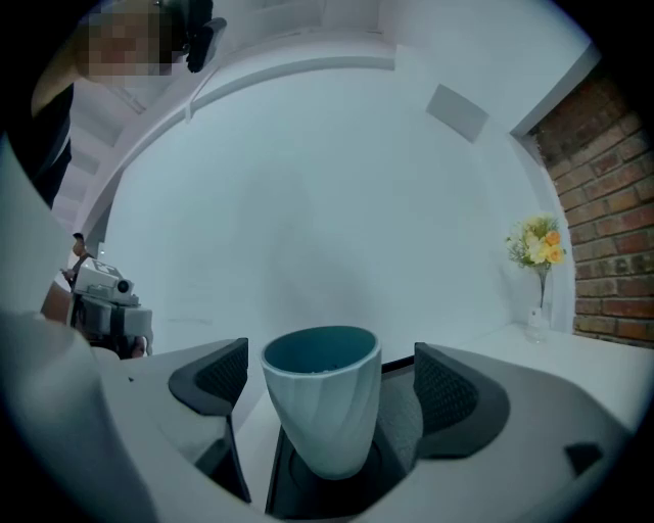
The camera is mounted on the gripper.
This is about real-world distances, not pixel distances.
How far do you reckon the point at x=258, y=325 is from the point at x=192, y=291? Round it. 0.25 m
What's the range from the camera to the point at x=258, y=325? Round it. 0.37 m
what is distance of the point at x=228, y=314 to the camera
Round it. 0.38 m
How far into the scene is the point at x=310, y=161, counting from the camera? Round it. 0.39 m
What distance is the point at x=221, y=291 from the camera at? Round it. 0.38 m
what is distance of the point at x=416, y=203 to the camera
Round it. 0.37 m
How far from the camera would you say the point at x=192, y=291 is? Round it. 0.39 m
Distance, the point at x=379, y=291 to the point at x=228, y=314? Round it. 0.41 m
